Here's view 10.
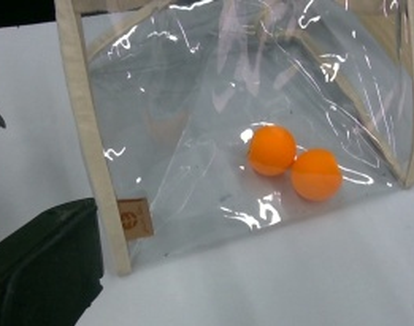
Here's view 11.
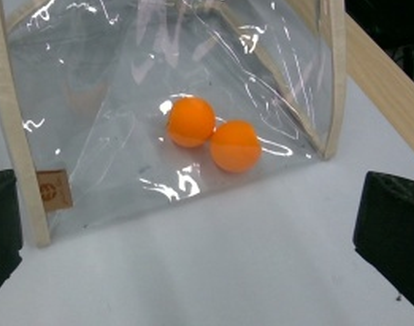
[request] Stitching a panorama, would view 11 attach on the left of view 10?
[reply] no
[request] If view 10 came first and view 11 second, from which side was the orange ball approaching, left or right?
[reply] right
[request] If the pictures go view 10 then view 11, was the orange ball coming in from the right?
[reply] yes
